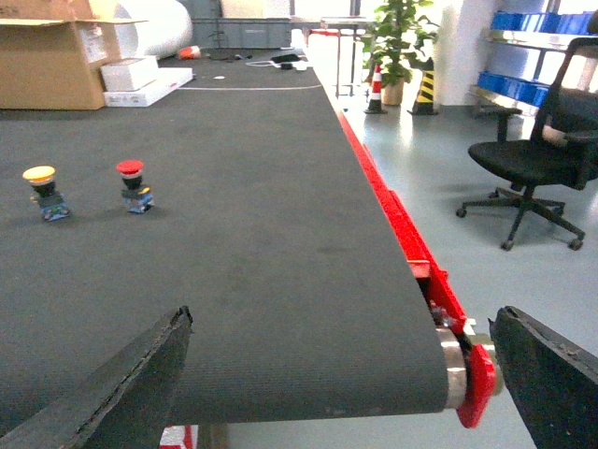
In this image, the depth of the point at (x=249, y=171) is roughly 77 cm.
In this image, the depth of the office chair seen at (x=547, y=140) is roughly 206 cm.
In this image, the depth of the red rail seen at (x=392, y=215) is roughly 62 cm.
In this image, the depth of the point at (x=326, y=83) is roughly 153 cm.
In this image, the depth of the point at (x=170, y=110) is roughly 119 cm.
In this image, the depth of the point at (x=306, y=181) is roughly 73 cm.
